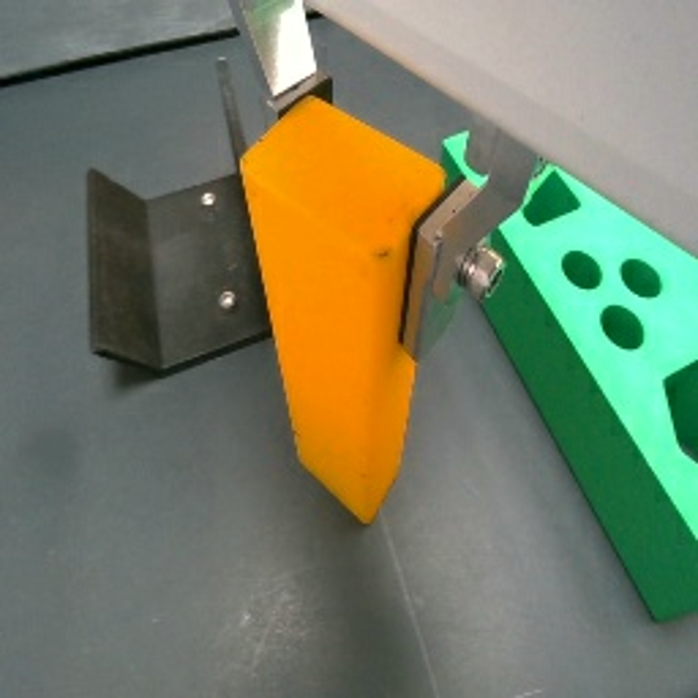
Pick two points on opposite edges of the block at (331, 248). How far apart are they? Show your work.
Real size ≈ 14.3 cm
Opposite edges: (300, 457), (352, 117)
Size in the image = sqrt((352 - 300)^2 + (457 - 117)^2) = 344 px
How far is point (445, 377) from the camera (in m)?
0.261
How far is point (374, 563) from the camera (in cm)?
21.5
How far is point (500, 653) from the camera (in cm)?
19.8
